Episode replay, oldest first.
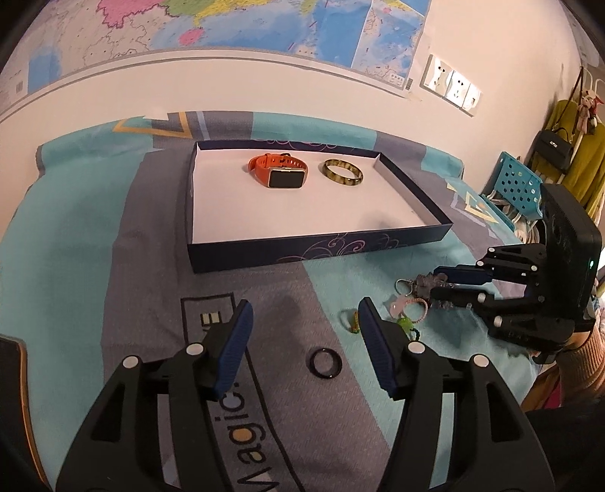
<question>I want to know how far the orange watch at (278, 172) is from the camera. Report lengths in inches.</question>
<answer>Maybe 9.8 inches.</answer>
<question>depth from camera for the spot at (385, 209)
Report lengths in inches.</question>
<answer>The spot at (385, 209) sits about 11.4 inches away.</answer>
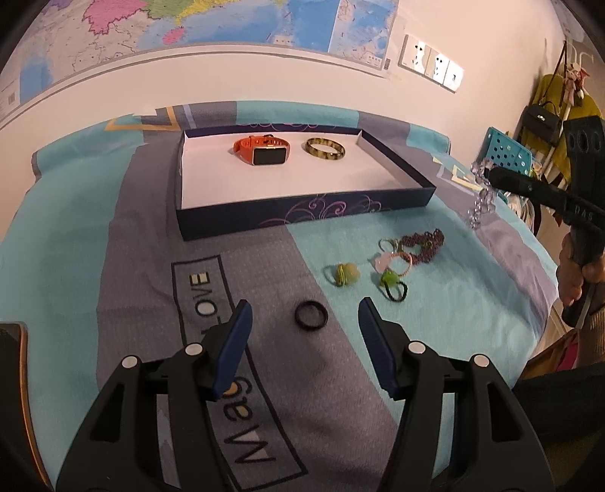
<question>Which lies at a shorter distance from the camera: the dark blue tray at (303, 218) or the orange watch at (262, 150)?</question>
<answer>The dark blue tray.</answer>
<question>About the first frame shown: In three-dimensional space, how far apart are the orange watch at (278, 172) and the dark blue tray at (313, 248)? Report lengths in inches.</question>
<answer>approx 4.3 inches</answer>
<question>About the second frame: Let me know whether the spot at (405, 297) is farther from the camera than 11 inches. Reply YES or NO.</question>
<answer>NO.</answer>
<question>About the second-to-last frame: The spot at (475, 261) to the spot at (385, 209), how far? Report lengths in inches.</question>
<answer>Looks like 6.1 inches.</answer>
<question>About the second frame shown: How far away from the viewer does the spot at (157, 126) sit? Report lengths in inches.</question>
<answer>That's 11.6 inches.</answer>
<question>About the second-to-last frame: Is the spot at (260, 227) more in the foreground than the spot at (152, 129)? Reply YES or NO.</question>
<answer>YES.</answer>
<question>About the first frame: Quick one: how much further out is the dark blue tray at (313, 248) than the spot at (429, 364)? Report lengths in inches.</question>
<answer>It's 4.9 inches deeper.</answer>
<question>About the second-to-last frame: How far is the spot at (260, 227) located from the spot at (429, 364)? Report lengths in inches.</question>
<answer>That's roughly 7.1 inches.</answer>
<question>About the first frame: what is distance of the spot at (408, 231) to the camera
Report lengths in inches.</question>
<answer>That's 8.7 inches.</answer>
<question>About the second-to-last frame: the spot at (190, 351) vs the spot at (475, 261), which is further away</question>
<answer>The spot at (475, 261) lies farther out.</answer>
